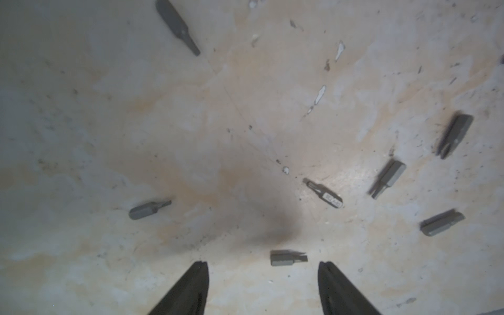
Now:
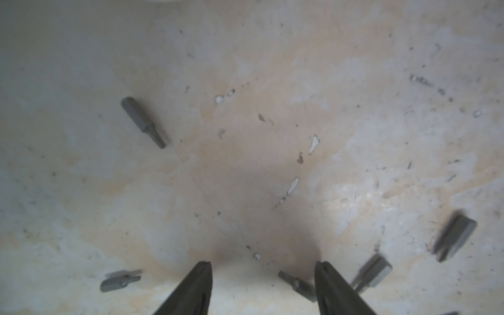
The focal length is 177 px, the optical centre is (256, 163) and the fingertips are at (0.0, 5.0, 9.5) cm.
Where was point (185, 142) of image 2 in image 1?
[219, 51]
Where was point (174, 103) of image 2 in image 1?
[208, 8]
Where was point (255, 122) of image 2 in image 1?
[286, 28]
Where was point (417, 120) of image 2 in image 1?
[427, 25]
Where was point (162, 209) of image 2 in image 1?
[194, 126]
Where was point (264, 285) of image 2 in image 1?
[292, 200]
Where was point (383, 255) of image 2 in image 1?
[397, 159]
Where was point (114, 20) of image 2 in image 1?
out of view
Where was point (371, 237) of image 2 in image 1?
[387, 143]
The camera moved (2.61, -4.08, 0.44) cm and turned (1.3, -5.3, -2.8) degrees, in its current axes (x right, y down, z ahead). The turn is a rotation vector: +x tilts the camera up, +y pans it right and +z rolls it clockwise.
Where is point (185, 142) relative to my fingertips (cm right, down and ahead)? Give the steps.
Match in image 1: (219, 51)
Lens distortion: small
With the camera's turn undone = (219, 51) rotated by (-1.3, 5.3, 2.8) degrees = (241, 57)
Disparity in y = 57 - 142 = -85 px
Pixels from centre = 57 - 163 = -106 px
Depth = (focal length * move down - pixels from centre * move ahead) / disparity = (177 * (-4.08) - (-106) * 0.44) / (-85) = (-722.16 - (-46.64)) / (-85) = -675.52 / (-85) = 7.9 cm
Right of the camera = (x - centre x) * depth / focal length = (185 - 256) * 7.9 / 177 = -3.2 cm
Down from the camera = (y - centre y) * depth / focal length = (142 - 163) * 7.9 / 177 = -0.9 cm
Offset = (right, down, depth) - fingertips = (-3.2, -0.9, 7.9) - (0.0, 5.0, 9.5) = (-3.2, -5.9, -1.6) cm
Would closing now pinch that exact spot? no
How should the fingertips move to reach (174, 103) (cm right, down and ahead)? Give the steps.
Match in image 1: (208, 8)
Lens distortion: small
With the camera's turn undone = (208, 8) rotated by (-1.3, 5.3, 2.8) degrees = (233, 16)
Disparity in y = 16 - 103 = -87 px
Pixels from centre = 16 - 163 = -147 px
Depth = (focal length * move down - pixels from centre * move ahead) / disparity = (177 * (-4.08) - (-147) * 0.44) / (-87) = (-722.16 - (-64.68)) / (-87) = -657.48 / (-87) = 7.6 cm
Right of the camera ~ -3.5 cm
Down from the camera ~ -2.4 cm
Offset = (right, down, depth) - fingertips = (-3.5, -2.4, 7.6) - (0.0, 5.0, 9.5) = (-3.5, -7.4, -1.9) cm
Would closing now pinch that exact spot? no
